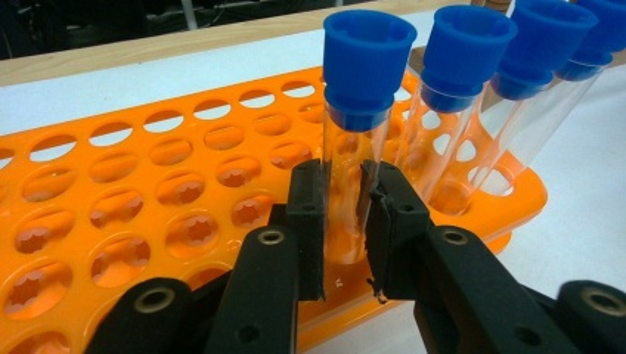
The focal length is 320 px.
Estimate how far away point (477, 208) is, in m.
0.117
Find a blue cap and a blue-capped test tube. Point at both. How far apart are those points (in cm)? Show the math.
Blue cap: at (474, 31), depth ≈ 5.6 cm
Blue-capped test tube: at (555, 22), depth ≈ 6.6 cm
Gap in the image plane ≈ 2.3 cm
Depth gap = 6.6 − 5.6 = 1.0 cm
Distance = √(gap in the image plane² + depth gap²) = √(2.3² + 1.0²) = 2.5 cm
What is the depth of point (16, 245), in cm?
10.6
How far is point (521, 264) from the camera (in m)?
0.155
